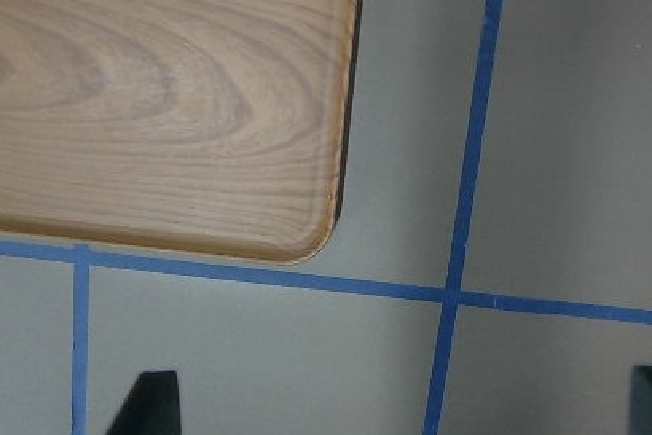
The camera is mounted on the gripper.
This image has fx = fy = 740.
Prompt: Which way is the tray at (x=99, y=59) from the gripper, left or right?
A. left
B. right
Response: A

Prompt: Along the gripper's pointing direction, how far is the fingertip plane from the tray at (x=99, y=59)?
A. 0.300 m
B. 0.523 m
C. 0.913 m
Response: A

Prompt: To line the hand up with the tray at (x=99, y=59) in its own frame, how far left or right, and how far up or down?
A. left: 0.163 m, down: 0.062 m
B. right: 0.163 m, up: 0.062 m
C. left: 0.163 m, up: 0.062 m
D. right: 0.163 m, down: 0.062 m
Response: C

